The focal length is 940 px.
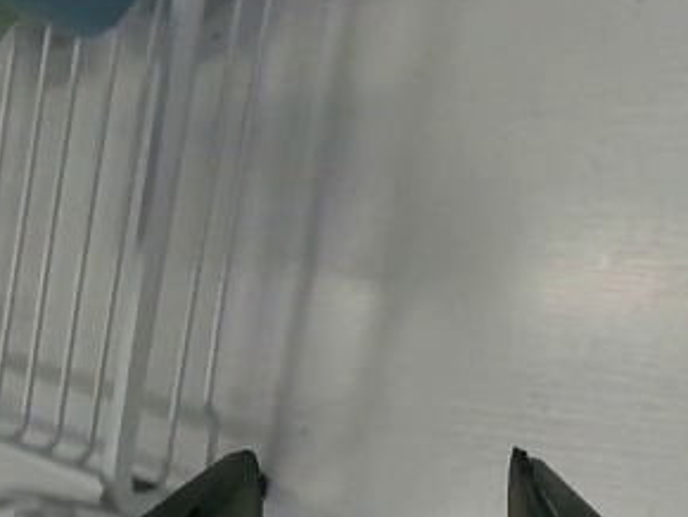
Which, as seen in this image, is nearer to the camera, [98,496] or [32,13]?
[98,496]

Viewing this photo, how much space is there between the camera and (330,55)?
0.446 m

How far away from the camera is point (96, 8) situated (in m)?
0.437

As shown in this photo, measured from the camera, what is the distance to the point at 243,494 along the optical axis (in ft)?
0.443

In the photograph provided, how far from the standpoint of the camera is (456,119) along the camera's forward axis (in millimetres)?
407

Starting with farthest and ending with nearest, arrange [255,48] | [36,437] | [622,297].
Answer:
[36,437] → [255,48] → [622,297]

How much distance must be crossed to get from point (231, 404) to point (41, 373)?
0.439 feet

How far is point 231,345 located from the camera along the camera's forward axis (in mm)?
459

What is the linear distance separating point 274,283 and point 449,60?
13.1 cm

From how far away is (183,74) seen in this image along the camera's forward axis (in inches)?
15.60

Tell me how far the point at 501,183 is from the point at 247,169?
134 mm

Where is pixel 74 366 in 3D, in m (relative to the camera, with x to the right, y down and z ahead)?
(-0.146, 0.060, 0.513)

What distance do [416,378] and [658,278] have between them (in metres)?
0.112

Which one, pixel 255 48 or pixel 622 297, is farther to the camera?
pixel 255 48

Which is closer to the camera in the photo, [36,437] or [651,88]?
[651,88]

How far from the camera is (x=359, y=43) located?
43.8 cm

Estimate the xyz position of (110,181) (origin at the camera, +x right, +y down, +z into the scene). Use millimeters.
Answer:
(-124, -40, 513)

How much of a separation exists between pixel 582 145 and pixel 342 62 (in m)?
0.124

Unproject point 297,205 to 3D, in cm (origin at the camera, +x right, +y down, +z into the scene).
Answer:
(-2.1, -2.4, 44.6)

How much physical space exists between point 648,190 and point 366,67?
144mm

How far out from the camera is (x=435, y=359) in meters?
0.399

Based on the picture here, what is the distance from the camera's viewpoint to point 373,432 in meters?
0.411

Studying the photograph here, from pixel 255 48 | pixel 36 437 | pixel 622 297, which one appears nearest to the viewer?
pixel 622 297
